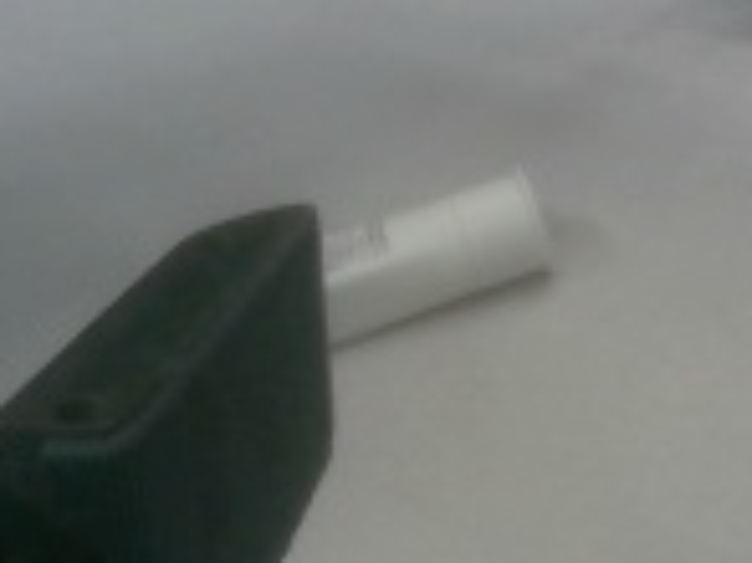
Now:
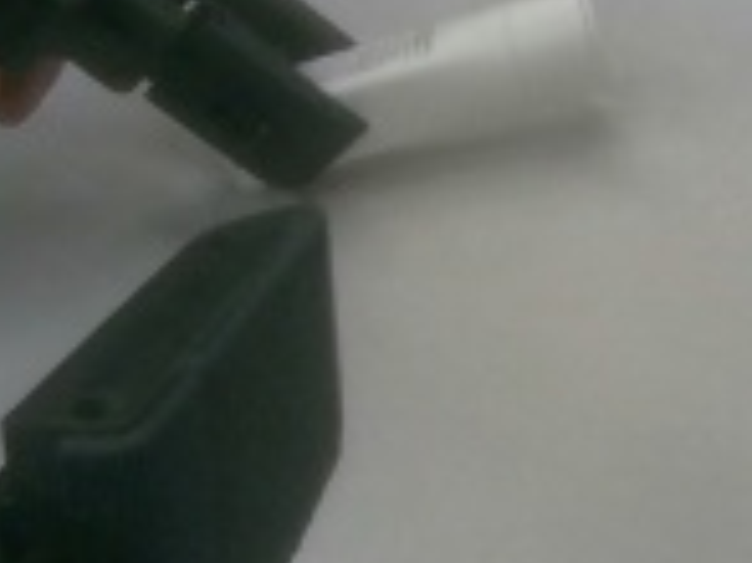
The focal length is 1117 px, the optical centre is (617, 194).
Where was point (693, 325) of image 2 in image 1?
[643, 463]
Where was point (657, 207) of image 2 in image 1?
[612, 346]
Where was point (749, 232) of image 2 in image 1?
[699, 371]
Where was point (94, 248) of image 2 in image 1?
hidden
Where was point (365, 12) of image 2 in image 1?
[342, 154]
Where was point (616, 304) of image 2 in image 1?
[571, 443]
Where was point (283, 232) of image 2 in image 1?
on the gripper
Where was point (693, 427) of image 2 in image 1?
out of view
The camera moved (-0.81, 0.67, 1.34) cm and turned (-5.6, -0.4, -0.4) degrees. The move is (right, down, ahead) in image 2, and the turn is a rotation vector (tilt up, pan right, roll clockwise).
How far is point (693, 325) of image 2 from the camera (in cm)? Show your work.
In image 1: (643, 463)
Lens distortion: small
Without the rotation = (643, 463) rotated by (5.6, 0.4, 0.4) degrees = (649, 350)
Parallax in x = 649 - 693 = -44 px
Pixels from centre = 649 - 617 = 32 px
Depth = (focal length · move right - pixels from centre · move ahead) / parallax = (1117 · (-0.81) - 32 · 1.34) / (-44) = (-904.77 - 42.88) / (-44) = -947.65 / (-44) = 21.5 cm
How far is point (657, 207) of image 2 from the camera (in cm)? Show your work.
In image 1: (612, 346)
Lens distortion: small
Without the rotation = (612, 346) rotated by (5.6, 0.4, 0.4) degrees = (619, 236)
Parallax in x = 619 - 657 = -38 px
Pixels from centre = 619 - 617 = 2 px
Depth = (focal length · move right - pixels from centre · move ahead) / parallax = (1117 · (-0.81) - 2 · 1.34) / (-38) = (-904.77 - 2.68) / (-38) = -907.45 / (-38) = 23.9 cm
